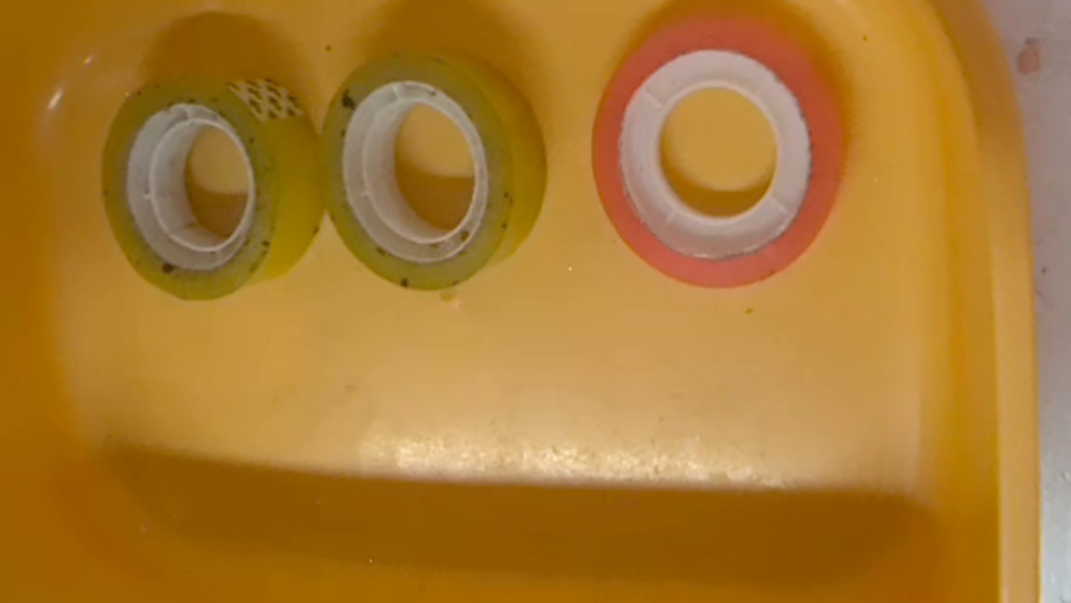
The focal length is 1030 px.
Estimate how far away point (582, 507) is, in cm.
24.0
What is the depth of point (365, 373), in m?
0.25
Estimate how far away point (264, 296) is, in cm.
25.4
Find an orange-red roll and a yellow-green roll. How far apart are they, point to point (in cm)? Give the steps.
Orange-red roll: pixel (718, 266), depth ≈ 21.6 cm
Yellow-green roll: pixel (278, 212), depth ≈ 23.1 cm
Gap in the image plane ≈ 9.8 cm
Depth gap = 23.1 - 21.6 = 1.5 cm
Total distance = sqrt(gap in the image plane^2 + depth gap^2) = sqrt(9.8^2 + 1.5^2) = 9.9 cm
